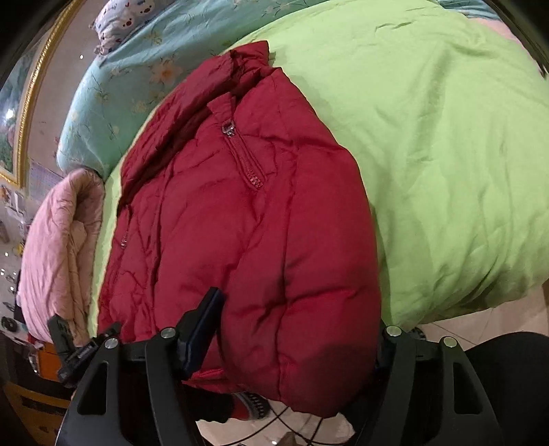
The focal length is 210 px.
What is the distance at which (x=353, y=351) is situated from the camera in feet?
0.213

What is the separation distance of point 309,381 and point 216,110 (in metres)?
0.302

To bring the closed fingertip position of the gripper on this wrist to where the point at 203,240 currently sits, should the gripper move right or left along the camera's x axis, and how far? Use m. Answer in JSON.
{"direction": "left", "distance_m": 0.052}

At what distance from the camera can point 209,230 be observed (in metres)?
0.138

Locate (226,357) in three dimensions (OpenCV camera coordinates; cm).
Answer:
(-2.5, 6.0, 8.8)

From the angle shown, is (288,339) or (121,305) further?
(121,305)

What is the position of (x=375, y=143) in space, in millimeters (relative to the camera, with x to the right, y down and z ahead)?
(68, -64, 128)

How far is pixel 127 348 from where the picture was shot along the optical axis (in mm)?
62

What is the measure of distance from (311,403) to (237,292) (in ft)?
0.196

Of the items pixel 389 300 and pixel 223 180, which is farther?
pixel 223 180

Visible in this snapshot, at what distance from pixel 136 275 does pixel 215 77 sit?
1.063ft

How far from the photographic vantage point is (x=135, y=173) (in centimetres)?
33.8

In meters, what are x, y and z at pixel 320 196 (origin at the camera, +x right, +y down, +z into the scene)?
(0.020, -0.018, 0.096)

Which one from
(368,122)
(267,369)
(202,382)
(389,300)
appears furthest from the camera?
(368,122)

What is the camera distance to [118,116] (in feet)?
1.578

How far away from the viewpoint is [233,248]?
123 millimetres

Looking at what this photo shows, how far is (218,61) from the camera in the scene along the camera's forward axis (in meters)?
0.259

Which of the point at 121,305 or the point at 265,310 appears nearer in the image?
the point at 265,310

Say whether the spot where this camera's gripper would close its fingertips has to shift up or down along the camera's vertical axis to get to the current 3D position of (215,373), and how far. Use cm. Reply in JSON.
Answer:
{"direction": "down", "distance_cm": 5.1}

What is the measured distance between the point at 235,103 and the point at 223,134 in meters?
0.064

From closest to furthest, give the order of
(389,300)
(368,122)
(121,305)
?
(389,300) → (368,122) → (121,305)

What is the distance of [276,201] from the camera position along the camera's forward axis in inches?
4.36

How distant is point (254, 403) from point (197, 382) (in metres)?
0.465

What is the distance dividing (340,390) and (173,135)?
38.3 cm

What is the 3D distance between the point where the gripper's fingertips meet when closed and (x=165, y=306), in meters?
0.092

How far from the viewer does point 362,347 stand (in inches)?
2.59

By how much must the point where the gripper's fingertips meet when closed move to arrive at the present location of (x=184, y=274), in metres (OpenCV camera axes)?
(-0.067, -0.008, 0.006)
